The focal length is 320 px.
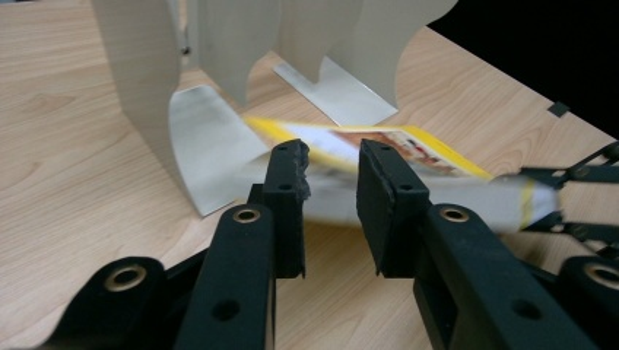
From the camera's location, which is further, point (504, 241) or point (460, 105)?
point (460, 105)

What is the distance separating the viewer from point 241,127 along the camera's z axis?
29.7 cm

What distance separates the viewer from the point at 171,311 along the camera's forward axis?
0.064 meters

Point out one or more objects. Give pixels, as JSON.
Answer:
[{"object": "book", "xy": [399, 145]}]

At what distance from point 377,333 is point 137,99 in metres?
0.229

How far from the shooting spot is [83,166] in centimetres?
23.7

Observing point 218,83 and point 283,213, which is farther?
point 218,83

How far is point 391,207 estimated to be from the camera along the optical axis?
0.083 meters

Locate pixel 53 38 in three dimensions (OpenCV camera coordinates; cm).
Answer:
(-26.3, -14.1, 32.3)

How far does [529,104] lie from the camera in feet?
1.495

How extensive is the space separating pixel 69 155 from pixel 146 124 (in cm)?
6.8

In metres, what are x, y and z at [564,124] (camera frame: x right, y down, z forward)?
(0.358, -0.071, 0.441)

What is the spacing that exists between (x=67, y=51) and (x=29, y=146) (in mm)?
131

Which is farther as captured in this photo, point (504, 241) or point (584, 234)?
point (504, 241)

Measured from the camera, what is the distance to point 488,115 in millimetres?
410

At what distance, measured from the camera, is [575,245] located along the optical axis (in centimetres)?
29.5

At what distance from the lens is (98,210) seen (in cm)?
21.8

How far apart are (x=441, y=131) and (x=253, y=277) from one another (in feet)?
1.166
